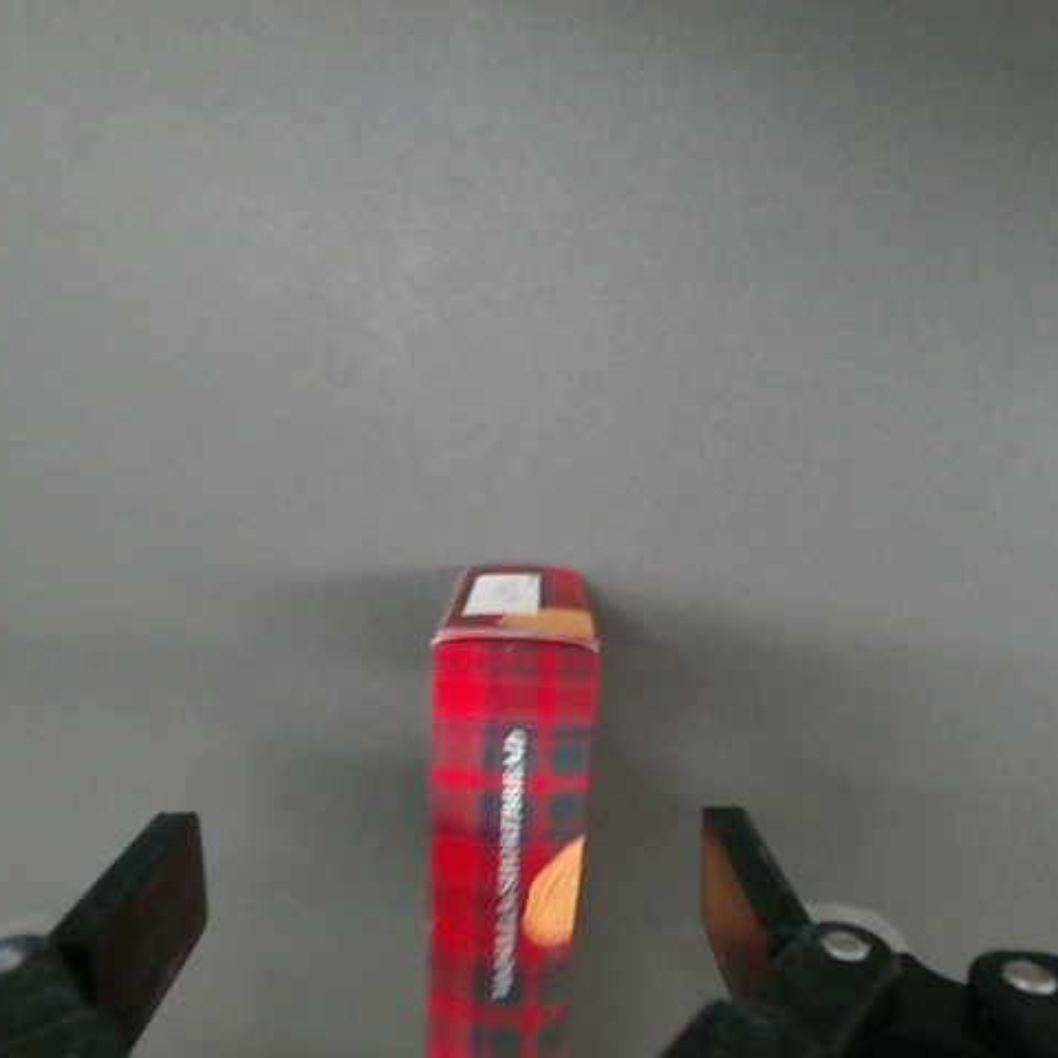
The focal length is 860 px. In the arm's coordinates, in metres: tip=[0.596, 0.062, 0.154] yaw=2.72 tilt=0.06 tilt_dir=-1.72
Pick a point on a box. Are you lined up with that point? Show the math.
Box: at (514, 644)
Going straight down, the gripper lands at: (461, 731)
Offset right in the picture: about 0.013 m
Offset up in the picture: about 0.021 m
Picture right, in the arm's axes = (cos(yaw), sin(yaw)) = (cos(2.72), sin(2.72)) = (-0.912, 0.409)
Picture up, in the arm's axes = (-sin(yaw), cos(yaw)) = (-0.409, -0.912)
Move = offset right * picture right + offset up * picture up = 0.013 * (-0.912, 0.409) + 0.021 * (-0.409, -0.912) = (-0.020, -0.014) m
New position = tip + move = (0.596, 0.062) + (-0.020, -0.014) = (0.576, 0.048) m
Length of the move = sqrt((-0.020)^2 + (-0.014)^2) = 0.024 m
Lined up (within 0.02 m)? 0.024 >= 0.02, so no
